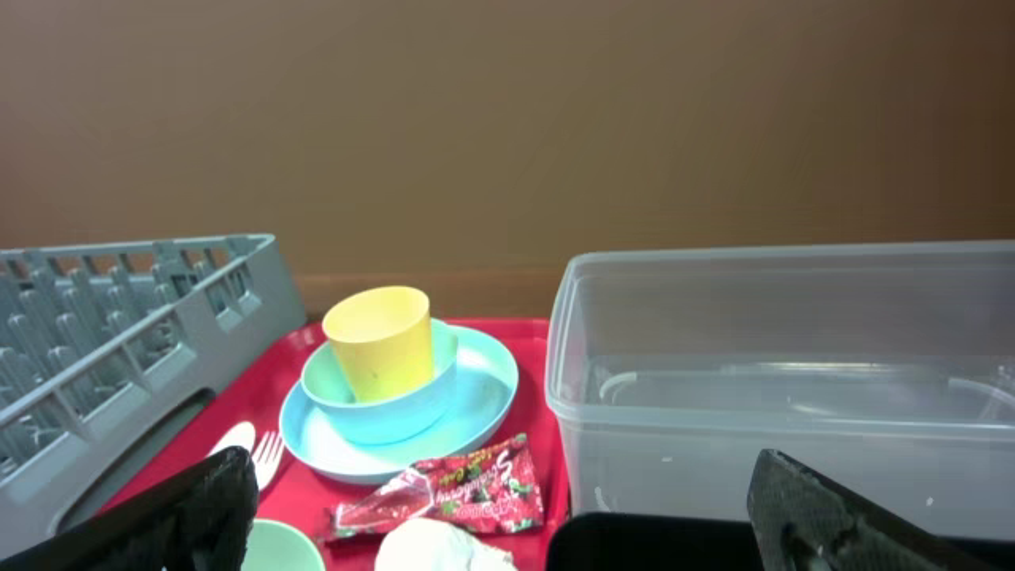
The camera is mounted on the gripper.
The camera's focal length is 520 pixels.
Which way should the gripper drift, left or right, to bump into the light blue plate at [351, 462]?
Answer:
left
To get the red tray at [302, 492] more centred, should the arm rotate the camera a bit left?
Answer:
yes
